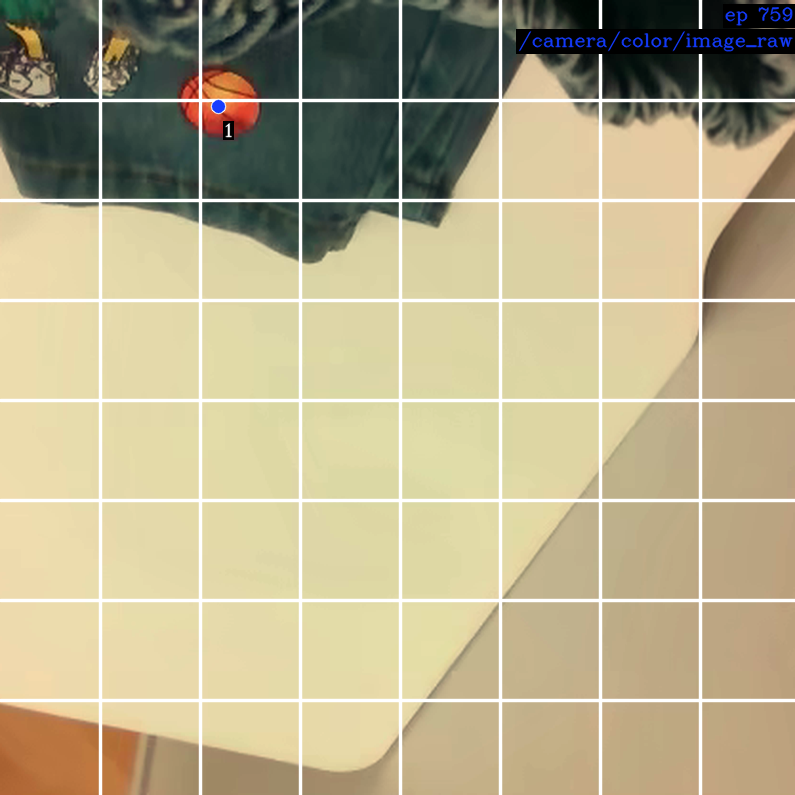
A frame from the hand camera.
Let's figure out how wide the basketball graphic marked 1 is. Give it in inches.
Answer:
1.1 inches
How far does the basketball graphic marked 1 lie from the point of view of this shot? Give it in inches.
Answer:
17.0 inches
